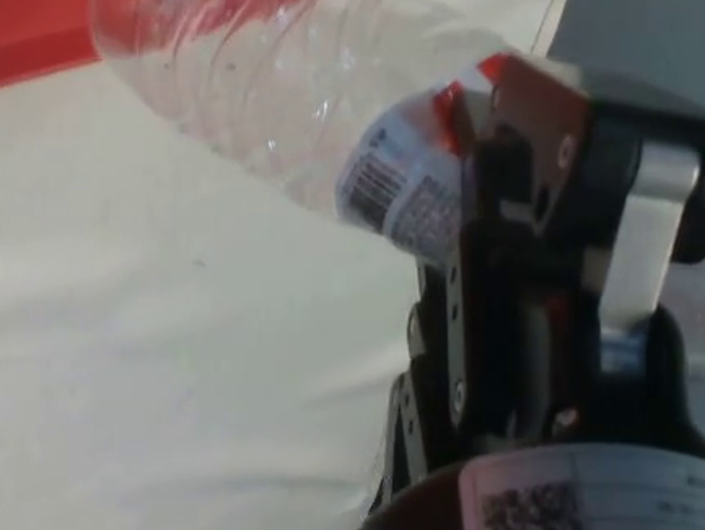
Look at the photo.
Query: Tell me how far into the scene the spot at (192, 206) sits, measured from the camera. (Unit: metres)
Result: around 0.554 m
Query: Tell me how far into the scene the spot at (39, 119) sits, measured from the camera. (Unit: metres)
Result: around 0.444 m
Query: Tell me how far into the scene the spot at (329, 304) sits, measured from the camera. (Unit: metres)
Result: around 0.738 m
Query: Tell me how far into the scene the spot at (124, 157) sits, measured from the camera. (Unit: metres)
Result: around 0.495 m
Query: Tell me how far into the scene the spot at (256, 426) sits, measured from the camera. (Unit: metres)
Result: around 0.791 m
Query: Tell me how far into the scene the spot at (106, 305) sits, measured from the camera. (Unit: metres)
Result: around 0.561 m
